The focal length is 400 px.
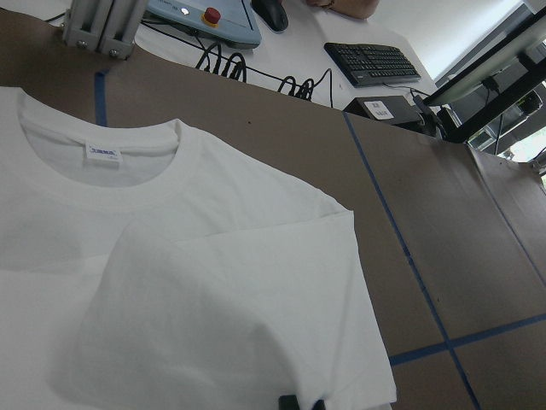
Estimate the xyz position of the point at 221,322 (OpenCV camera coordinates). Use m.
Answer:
(-0.028, 0.062, 0.214)

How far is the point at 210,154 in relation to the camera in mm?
444

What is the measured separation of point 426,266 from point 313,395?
436 mm

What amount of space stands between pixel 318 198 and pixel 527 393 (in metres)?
0.392

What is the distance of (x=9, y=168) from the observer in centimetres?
31.0

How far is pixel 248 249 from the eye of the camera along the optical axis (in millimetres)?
400

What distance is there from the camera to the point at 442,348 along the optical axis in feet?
1.597

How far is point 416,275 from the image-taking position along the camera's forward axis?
1.778ft

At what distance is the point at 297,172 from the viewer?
0.517 meters

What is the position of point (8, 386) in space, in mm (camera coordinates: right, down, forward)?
(-159, 107, 236)

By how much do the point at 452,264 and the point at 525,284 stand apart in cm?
21.3

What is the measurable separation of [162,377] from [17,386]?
93mm

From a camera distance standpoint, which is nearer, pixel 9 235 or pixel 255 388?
pixel 255 388

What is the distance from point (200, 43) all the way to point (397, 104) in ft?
1.556

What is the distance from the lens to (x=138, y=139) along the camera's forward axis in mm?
399

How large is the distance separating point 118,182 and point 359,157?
39.0 centimetres

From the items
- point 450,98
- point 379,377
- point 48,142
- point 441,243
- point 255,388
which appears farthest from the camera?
point 450,98

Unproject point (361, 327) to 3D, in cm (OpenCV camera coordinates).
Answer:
(9.1, 12.5, 41.3)

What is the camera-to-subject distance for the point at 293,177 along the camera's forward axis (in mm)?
505

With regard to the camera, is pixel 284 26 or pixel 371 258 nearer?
pixel 371 258

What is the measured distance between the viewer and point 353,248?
1.623ft

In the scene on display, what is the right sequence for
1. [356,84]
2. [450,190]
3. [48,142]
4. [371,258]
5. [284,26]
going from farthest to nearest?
[356,84]
[284,26]
[450,190]
[371,258]
[48,142]
